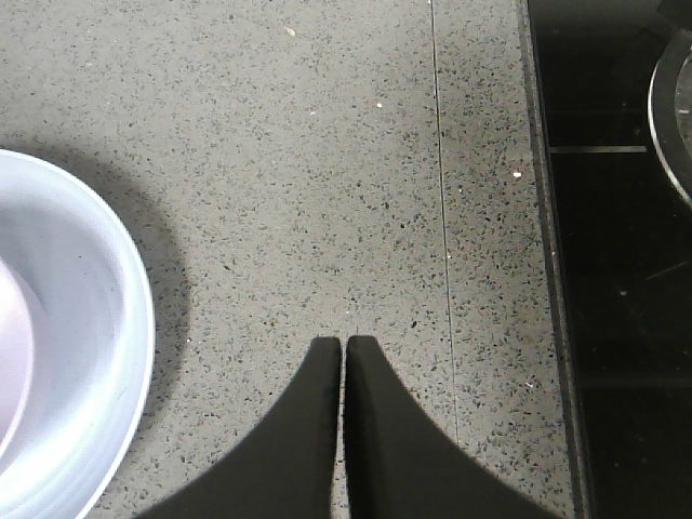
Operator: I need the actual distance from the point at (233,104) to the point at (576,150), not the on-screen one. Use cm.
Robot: 20.6 cm
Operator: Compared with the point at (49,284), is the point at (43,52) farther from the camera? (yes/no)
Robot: Yes
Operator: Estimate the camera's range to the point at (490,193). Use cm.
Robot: 30.7 cm
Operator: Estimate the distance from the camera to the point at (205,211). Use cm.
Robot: 30.9 cm
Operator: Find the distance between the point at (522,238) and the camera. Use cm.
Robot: 29.7 cm
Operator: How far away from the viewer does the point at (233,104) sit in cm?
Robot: 33.0 cm
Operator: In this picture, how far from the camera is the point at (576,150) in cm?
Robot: 30.9 cm
